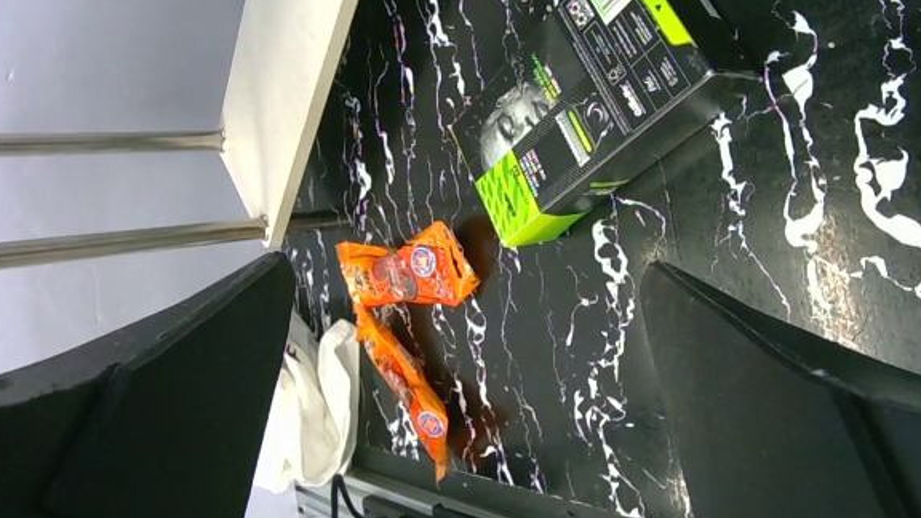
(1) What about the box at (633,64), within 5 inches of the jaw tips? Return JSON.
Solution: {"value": false}
